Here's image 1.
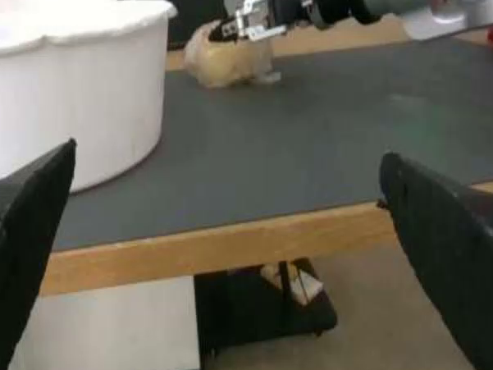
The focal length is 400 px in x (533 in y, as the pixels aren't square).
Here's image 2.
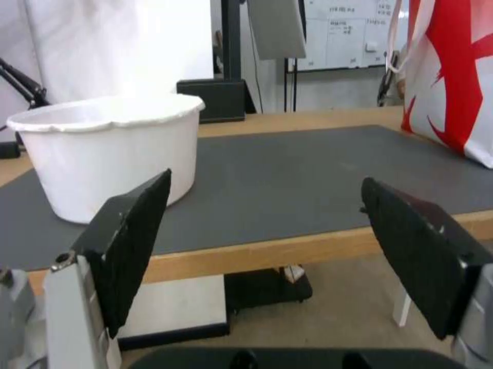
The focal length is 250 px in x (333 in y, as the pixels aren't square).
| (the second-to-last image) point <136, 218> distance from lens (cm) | 28.4 |
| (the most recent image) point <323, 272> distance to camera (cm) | 148.7 |
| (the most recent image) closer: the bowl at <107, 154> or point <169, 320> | bowl at <107, 154> |
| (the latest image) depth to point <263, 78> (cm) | 306.8 |
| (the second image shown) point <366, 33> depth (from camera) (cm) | 293.7 |
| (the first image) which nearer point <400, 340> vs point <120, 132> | point <120, 132> |
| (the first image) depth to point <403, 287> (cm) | 154.4 |
